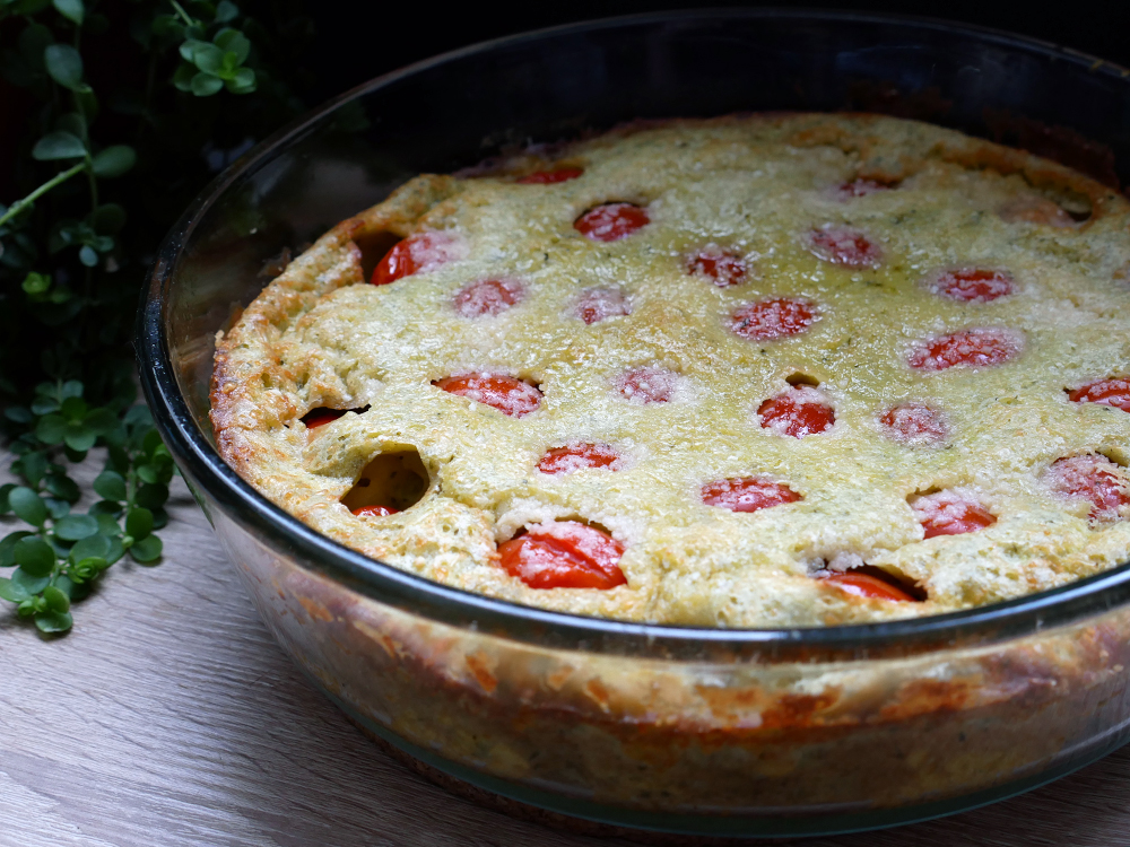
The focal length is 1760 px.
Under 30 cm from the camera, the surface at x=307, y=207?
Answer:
nope
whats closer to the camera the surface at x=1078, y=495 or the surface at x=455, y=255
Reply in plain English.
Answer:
Of the surface at x=1078, y=495 and the surface at x=455, y=255, the camera is closer to the surface at x=1078, y=495.
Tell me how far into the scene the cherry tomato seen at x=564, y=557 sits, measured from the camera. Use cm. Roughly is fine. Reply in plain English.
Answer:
From where the picture was taken, the cherry tomato seen at x=564, y=557 is about 38 cm away.
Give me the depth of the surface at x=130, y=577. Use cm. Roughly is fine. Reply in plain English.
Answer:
The camera is separated from the surface at x=130, y=577 by 44 cm.
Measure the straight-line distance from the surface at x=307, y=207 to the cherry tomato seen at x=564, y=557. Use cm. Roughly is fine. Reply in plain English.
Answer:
Measured point to point, the surface at x=307, y=207 and the cherry tomato seen at x=564, y=557 are 16 cm apart.
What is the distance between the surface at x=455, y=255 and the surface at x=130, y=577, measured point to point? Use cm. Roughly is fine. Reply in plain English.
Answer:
distance from the surface at x=455, y=255 to the surface at x=130, y=577 is roughly 12 cm
